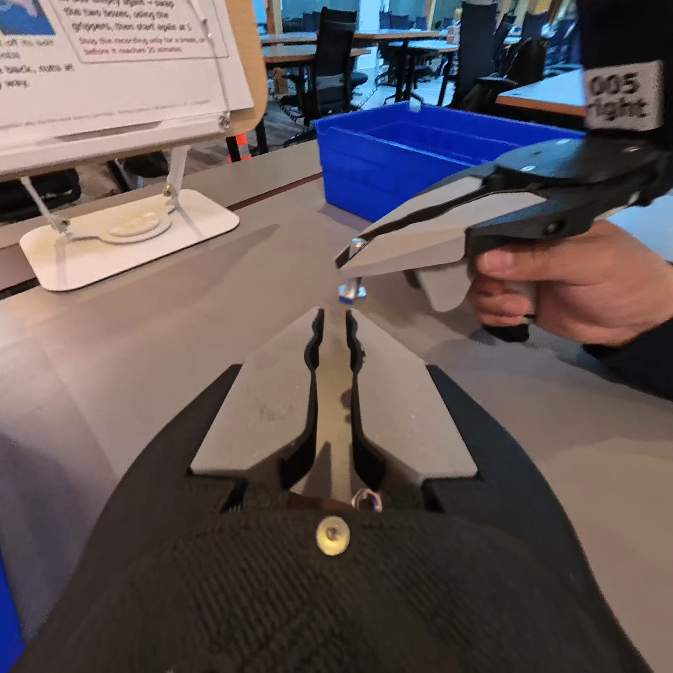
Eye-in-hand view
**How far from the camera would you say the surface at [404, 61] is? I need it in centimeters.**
336.7 cm.

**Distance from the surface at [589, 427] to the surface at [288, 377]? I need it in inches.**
9.1 in.

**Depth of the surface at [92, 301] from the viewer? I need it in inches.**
11.1 in.

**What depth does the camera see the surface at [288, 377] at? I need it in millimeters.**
90 mm.

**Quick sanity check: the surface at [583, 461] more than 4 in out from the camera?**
Yes.

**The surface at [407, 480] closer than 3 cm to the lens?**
No.

